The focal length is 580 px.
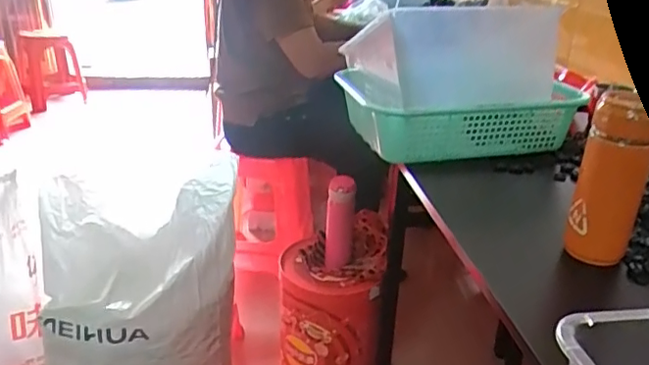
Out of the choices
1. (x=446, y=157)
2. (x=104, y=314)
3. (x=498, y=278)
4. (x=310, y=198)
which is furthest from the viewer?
(x=310, y=198)

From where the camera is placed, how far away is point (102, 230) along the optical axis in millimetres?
950

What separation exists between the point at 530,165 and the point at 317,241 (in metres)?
0.575

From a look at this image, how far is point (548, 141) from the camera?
0.947m

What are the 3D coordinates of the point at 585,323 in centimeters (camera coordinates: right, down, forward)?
(15.8, 8.5, 34.9)

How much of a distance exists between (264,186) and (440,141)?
994 millimetres

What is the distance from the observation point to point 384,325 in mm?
1271

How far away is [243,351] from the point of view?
1507 millimetres

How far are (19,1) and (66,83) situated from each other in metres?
0.538

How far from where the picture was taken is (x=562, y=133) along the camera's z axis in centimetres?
94.1

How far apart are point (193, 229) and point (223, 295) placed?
0.124 meters

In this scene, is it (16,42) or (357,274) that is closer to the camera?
(357,274)

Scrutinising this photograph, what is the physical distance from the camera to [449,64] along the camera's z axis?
0.964 meters

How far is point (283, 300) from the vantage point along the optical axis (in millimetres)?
1303

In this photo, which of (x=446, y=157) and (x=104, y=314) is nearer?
(x=104, y=314)

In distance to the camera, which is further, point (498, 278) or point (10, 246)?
point (498, 278)

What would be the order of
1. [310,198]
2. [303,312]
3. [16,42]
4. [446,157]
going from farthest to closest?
[16,42] → [310,198] → [303,312] → [446,157]

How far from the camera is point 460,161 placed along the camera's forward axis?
0.925 meters

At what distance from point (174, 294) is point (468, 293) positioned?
103.9cm

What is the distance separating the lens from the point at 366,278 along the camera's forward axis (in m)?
1.260

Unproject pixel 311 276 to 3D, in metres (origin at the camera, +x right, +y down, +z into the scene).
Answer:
(-0.030, 0.209, 1.287)

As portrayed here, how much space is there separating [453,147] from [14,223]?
717 millimetres

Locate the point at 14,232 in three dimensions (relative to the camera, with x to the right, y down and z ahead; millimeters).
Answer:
(-505, 81, 938)
